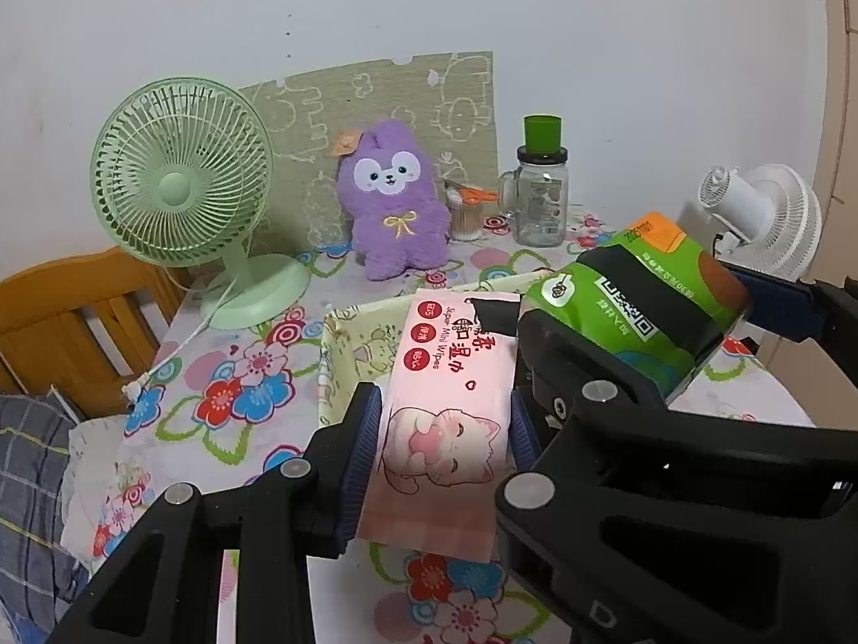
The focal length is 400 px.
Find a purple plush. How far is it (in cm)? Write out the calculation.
Position in the image: (384, 184)
Endpoints: (349, 212), (434, 187)
Span in the image = sqrt((434 - 349)^2 + (212 - 187)^2) = 89 px
Physical span: about 12.2 cm
Distance = focal length * physical span / span in the image = 400 * 12.2 / 89 = 54.8 cm
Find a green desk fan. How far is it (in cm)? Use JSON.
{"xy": [183, 166], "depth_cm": 32.0}
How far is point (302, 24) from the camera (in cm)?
45.3
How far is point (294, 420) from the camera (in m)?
0.349
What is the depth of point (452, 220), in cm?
59.8
